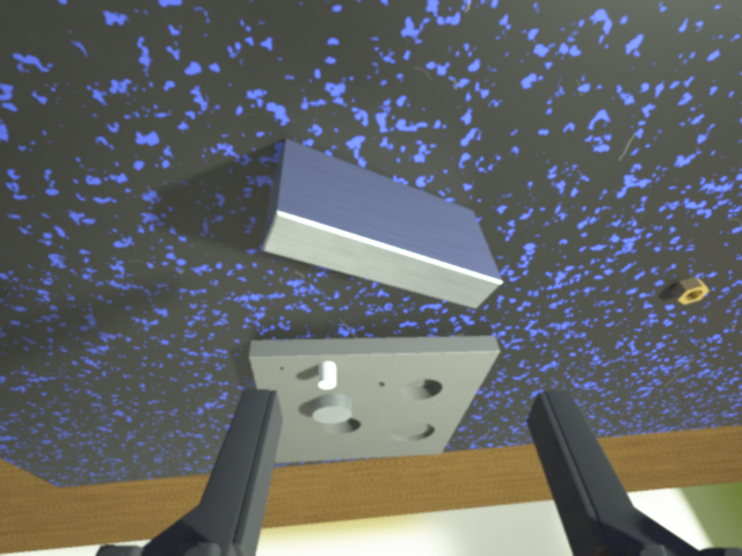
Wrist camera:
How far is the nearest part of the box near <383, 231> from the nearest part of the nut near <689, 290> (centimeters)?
16
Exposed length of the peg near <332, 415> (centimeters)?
1
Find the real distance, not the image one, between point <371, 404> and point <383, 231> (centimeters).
21
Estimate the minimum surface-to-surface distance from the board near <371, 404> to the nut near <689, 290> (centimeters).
12
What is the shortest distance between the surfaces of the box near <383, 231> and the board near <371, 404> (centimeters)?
9
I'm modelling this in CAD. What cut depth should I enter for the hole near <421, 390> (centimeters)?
1
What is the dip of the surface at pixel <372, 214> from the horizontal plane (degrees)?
90
